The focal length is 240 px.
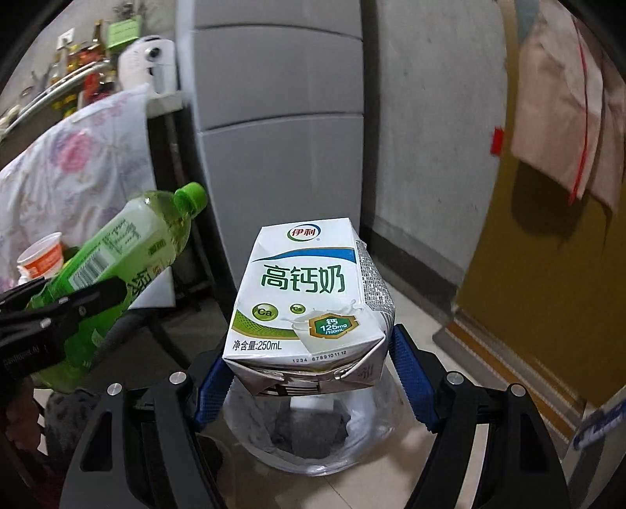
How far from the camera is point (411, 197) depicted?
2.455ft

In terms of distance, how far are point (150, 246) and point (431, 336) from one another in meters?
0.803

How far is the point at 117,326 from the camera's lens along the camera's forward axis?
0.678 ft

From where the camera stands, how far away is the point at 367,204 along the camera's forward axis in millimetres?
940

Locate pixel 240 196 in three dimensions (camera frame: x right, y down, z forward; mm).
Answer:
(-190, -179, 570)

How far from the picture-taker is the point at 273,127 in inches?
20.38

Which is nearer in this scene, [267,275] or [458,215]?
[267,275]

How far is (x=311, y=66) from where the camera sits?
18.32 inches

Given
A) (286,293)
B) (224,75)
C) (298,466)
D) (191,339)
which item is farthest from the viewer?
(191,339)

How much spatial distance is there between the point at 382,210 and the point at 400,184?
146 mm

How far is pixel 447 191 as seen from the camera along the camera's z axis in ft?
2.046

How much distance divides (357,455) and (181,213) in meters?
0.371

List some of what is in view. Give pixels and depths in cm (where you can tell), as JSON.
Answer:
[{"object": "white milk carton", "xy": [309, 290], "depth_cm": 11.7}, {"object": "tall grey two-door fridge", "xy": [274, 129], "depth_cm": 52.2}, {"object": "orange-and-white paper cup", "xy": [41, 255]}]

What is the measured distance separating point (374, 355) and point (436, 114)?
0.722 metres

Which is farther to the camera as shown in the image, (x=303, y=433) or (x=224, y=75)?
(x=303, y=433)

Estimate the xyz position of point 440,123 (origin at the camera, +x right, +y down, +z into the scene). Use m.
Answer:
(0.359, -0.412, 0.533)

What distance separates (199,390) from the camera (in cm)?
6.7

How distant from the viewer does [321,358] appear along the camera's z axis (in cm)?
8.7
